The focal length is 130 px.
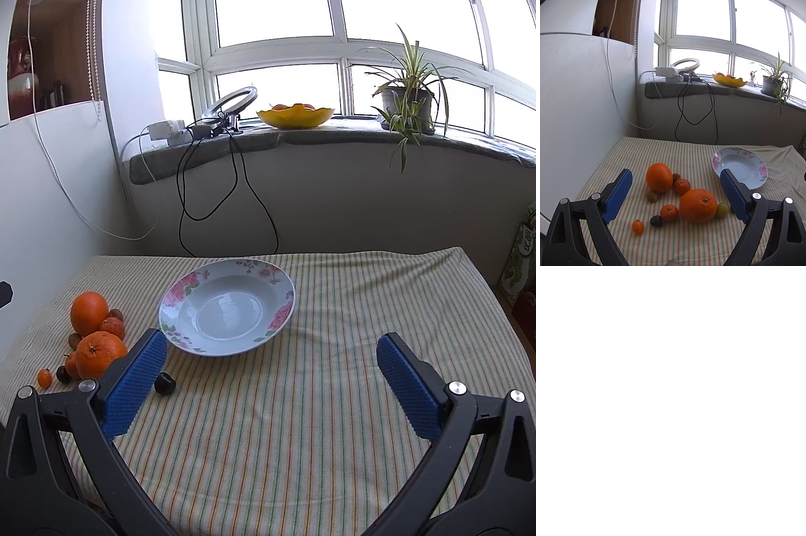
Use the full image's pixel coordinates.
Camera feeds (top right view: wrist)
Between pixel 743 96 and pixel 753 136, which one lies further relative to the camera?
pixel 753 136

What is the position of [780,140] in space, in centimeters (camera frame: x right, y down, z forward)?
(71.8, 4.7, 61.4)

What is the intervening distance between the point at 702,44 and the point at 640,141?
1.173 metres

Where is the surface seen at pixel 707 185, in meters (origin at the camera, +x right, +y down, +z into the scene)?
(0.089, 0.135, 0.298)

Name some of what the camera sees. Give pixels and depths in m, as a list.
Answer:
- green fruit (722, 210): 0.204 m
- big orange (698, 205): 0.194 m
- brown fruit (651, 196): 0.251 m
- dark plum (655, 220): 0.199 m
- tiny orange tomato (638, 226): 0.180 m
- mandarin (669, 213): 0.205 m

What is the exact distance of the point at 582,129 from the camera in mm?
270

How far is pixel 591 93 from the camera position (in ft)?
0.945

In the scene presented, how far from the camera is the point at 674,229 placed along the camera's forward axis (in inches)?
7.66

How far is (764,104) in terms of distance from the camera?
1.755 ft

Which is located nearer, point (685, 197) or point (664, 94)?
point (685, 197)

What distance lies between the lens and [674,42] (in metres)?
1.049

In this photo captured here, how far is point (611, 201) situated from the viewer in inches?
2.67

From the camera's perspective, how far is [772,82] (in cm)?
46.7

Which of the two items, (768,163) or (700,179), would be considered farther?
(768,163)

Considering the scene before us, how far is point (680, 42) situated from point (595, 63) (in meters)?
1.103

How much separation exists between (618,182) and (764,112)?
73.5 cm

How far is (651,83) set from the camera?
1.879 feet

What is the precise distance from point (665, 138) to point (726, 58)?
111.5 centimetres
